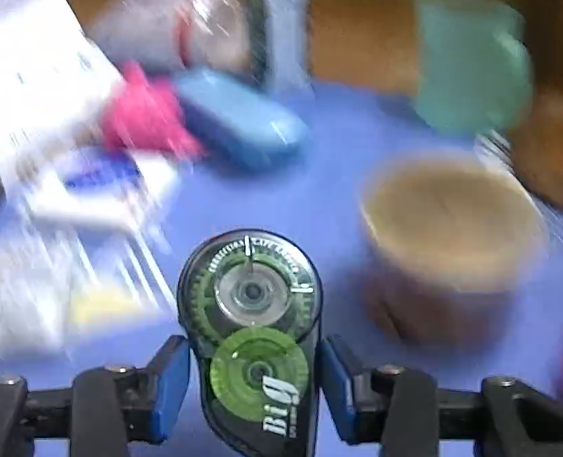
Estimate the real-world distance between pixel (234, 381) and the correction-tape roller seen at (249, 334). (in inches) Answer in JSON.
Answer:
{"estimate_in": 0.5}
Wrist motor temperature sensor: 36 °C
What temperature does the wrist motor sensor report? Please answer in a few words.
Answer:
36 °C
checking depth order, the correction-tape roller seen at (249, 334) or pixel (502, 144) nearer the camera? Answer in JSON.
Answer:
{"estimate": "correction-tape roller seen at (249, 334)"}
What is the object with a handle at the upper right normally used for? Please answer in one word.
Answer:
Drinking
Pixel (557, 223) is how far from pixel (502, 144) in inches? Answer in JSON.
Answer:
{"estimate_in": 4.1}
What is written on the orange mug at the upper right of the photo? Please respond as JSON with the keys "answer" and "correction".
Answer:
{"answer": null, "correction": "The mug at the upper right is green, not orange, and no writing is legible on it."}
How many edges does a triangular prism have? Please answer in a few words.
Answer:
Nine edges
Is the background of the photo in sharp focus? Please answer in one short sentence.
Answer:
No, the background is noticeably blurred.
